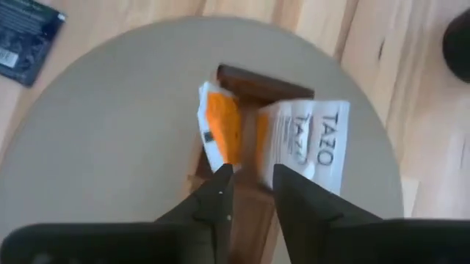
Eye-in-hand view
the packet seen at (302, 125) left-right offset from the jaws: right by 34 millimeters
the packet seen at (302, 125) vertical alignment error from the gripper axis, hand camera: up by 8 millimeters
